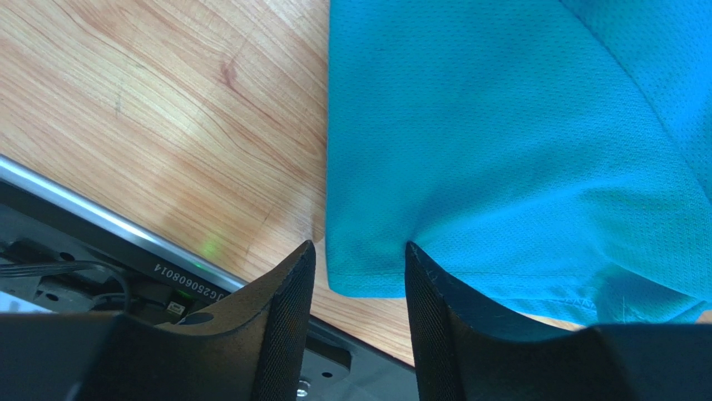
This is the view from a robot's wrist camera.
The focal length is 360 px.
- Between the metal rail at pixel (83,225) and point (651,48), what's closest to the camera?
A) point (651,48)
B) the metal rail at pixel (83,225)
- A) point (651,48)
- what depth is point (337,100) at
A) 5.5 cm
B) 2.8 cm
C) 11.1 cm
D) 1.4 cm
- C) 11.1 cm
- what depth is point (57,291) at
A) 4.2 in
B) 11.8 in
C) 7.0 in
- C) 7.0 in
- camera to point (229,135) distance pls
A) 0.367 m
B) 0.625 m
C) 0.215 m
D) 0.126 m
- D) 0.126 m
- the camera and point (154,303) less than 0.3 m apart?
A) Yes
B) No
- A) Yes
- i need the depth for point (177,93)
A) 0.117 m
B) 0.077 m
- A) 0.117 m
